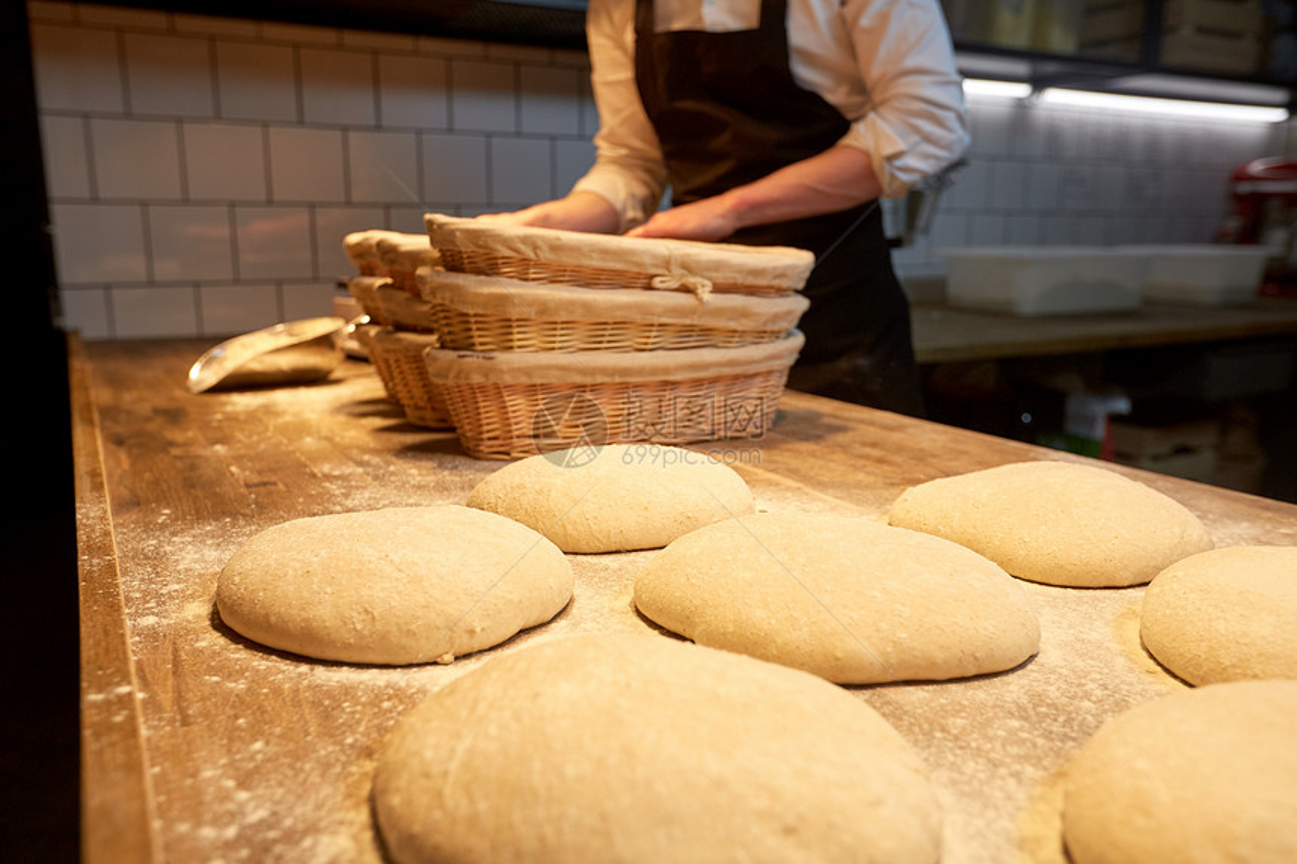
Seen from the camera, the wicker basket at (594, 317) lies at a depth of 1048mm.
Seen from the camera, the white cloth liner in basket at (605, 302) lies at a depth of 1047mm.
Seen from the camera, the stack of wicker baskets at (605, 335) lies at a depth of 1069mm.
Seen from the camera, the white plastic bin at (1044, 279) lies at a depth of 2167mm.
